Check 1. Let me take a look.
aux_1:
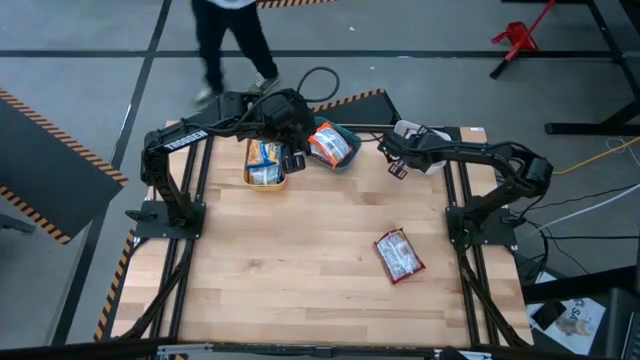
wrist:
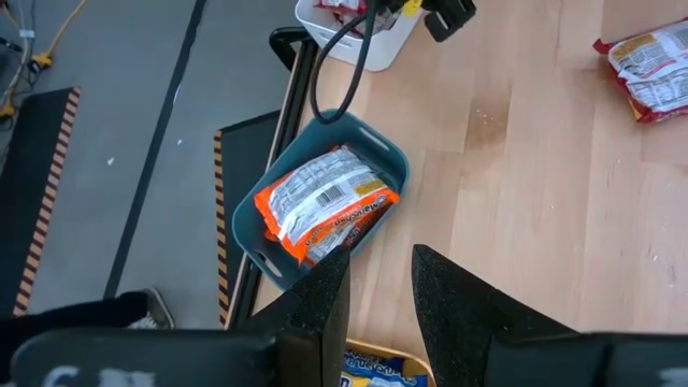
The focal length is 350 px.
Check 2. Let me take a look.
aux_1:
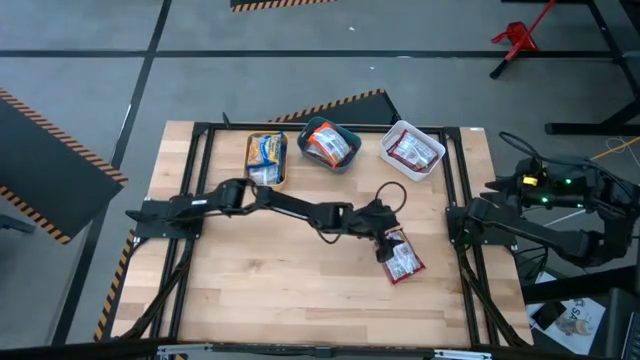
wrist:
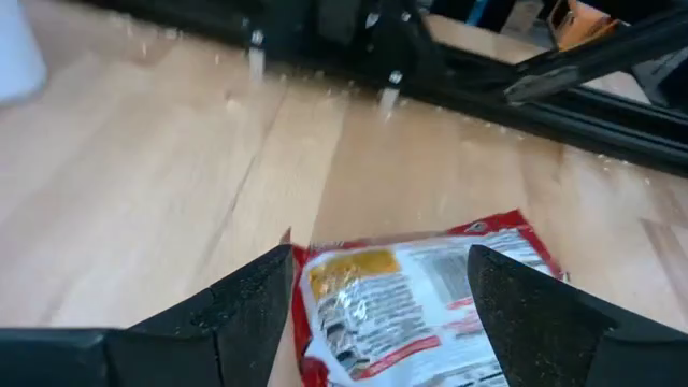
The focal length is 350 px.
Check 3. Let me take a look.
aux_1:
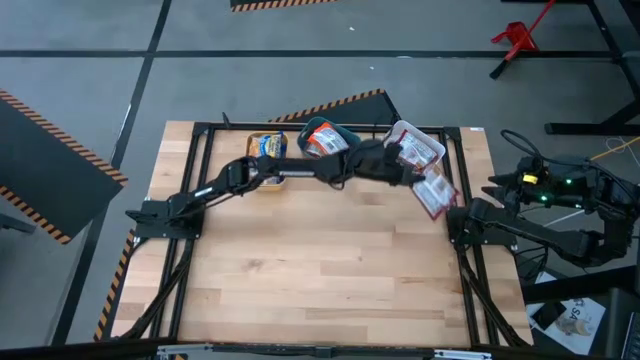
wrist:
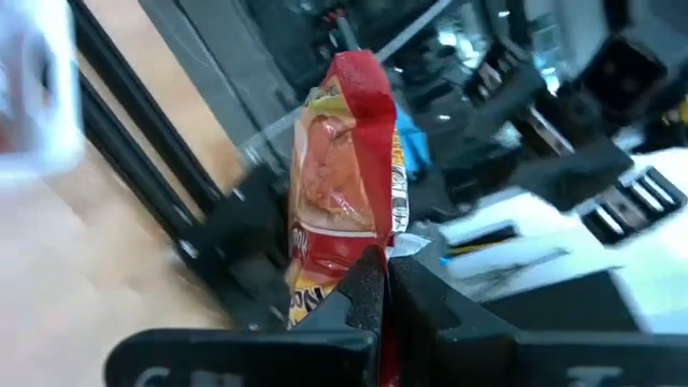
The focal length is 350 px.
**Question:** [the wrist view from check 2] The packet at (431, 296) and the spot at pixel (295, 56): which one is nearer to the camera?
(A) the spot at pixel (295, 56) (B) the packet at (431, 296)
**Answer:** B

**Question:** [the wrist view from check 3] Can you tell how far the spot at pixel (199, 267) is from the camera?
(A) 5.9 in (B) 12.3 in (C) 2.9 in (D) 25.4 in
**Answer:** B

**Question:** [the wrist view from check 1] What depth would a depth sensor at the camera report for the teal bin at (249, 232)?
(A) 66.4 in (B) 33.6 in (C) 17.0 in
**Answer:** C

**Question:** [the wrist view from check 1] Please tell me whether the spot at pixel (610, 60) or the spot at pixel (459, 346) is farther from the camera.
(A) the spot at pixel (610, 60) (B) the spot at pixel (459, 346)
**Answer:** A

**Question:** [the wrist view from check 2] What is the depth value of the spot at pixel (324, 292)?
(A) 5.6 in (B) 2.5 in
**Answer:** A

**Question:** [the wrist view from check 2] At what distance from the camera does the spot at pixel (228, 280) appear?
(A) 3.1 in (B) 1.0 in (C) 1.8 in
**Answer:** A

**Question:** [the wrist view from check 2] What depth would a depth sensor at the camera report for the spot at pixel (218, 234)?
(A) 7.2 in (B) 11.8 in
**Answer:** A

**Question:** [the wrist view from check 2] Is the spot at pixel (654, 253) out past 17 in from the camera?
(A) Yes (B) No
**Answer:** B

